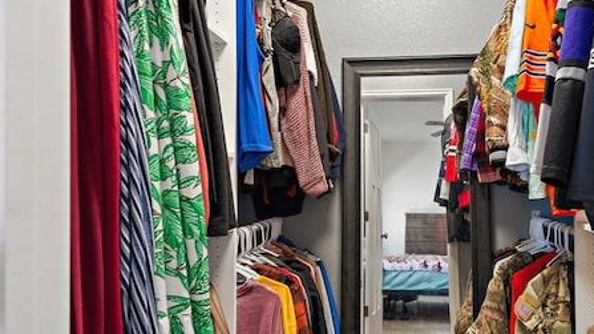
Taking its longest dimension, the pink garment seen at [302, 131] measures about 0.7 metres.
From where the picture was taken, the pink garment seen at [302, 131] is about 2.1 metres away.
